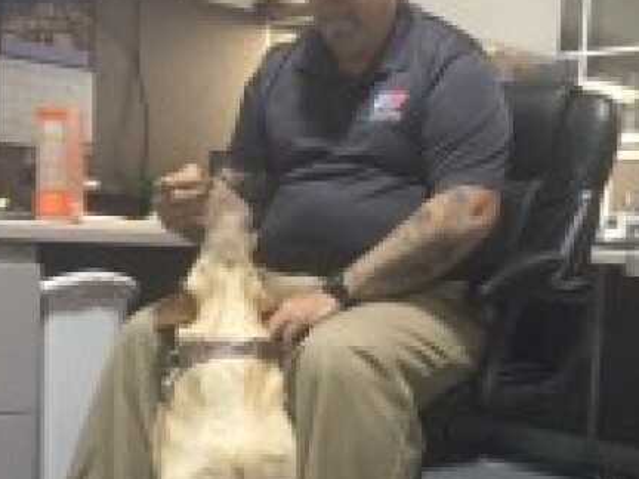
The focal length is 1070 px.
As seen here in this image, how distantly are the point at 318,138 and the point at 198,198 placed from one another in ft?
0.72

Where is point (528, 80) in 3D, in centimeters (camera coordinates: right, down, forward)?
(42, -32, 217)

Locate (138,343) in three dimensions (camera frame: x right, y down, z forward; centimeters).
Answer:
(-27, 15, 159)

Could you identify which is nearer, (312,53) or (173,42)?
(312,53)

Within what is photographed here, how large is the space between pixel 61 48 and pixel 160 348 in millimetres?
1207

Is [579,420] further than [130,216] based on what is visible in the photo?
Yes

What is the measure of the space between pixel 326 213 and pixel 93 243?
0.56 m

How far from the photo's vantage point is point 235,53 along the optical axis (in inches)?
115

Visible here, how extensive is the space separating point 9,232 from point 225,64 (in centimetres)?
120

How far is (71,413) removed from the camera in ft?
6.46

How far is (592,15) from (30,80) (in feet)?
5.74

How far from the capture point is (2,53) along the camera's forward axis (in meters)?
2.44

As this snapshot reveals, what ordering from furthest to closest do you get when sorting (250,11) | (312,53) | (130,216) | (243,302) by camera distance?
1. (250,11)
2. (130,216)
3. (312,53)
4. (243,302)

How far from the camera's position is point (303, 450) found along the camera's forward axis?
1.38 m

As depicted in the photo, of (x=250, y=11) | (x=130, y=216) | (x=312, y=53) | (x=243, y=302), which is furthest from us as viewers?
(x=250, y=11)

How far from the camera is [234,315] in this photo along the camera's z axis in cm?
148

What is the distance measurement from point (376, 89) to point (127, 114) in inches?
44.8

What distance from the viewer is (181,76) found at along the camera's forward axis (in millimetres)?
2809

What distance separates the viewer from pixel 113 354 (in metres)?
1.62

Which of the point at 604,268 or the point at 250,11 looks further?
the point at 250,11

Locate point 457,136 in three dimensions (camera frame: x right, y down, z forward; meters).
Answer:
(0.21, -0.16, 1.63)

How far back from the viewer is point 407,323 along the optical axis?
1.49 meters

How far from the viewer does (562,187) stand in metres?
1.89
